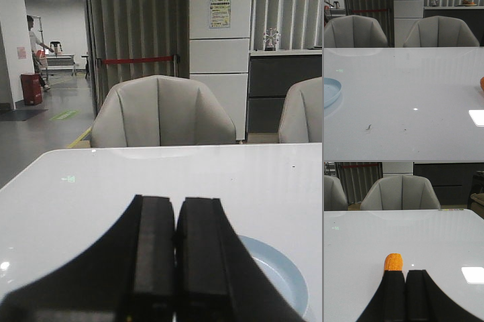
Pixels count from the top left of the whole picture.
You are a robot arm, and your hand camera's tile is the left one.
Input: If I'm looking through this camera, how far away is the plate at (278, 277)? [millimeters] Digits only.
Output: 397
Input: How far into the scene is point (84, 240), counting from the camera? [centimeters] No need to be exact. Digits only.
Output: 50
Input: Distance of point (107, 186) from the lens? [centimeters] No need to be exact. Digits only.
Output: 68
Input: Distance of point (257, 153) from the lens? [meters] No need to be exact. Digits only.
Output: 0.83
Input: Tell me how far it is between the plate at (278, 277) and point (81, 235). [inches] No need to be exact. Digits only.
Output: 11
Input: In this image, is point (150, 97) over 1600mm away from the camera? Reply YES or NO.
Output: NO
